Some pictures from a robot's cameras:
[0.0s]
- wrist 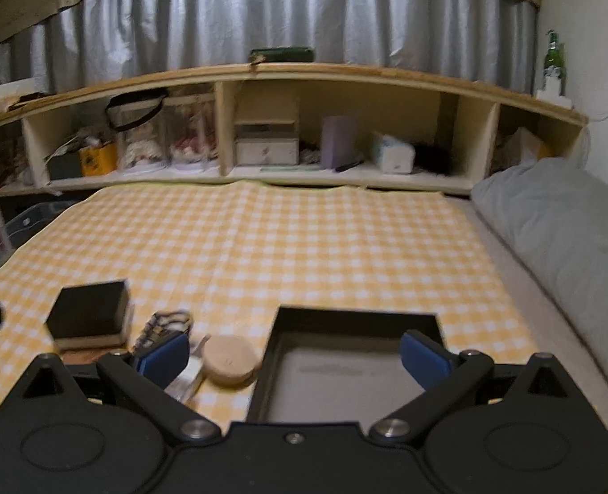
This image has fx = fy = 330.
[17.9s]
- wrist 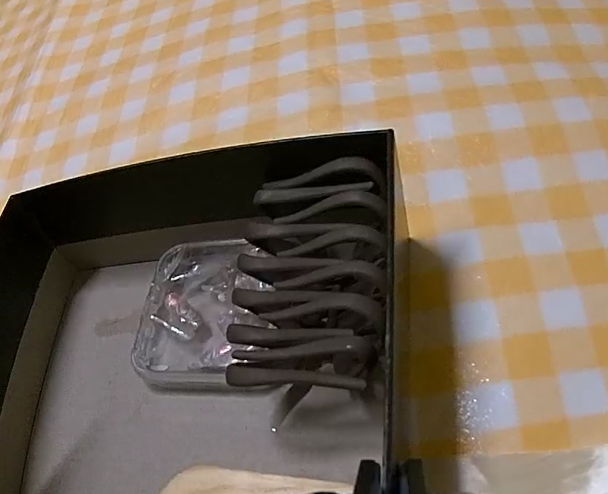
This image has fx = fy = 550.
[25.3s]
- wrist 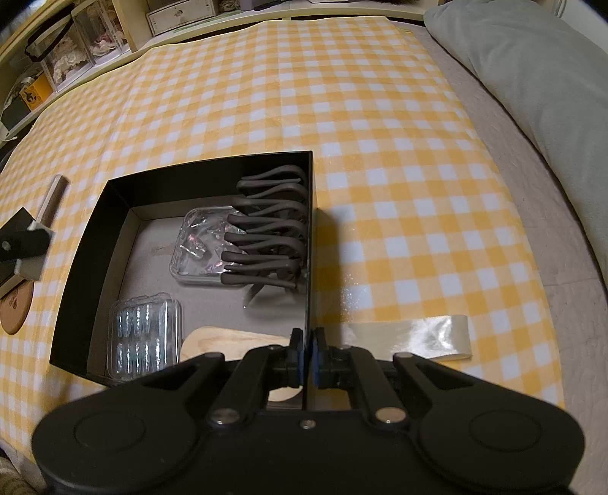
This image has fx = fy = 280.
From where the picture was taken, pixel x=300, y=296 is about 8.5 inches away.
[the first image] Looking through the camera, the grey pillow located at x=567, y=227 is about 19.4 inches away.
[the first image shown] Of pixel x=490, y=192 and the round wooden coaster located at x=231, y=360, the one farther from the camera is pixel x=490, y=192.
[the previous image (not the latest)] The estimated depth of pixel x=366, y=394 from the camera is 8.4 inches.
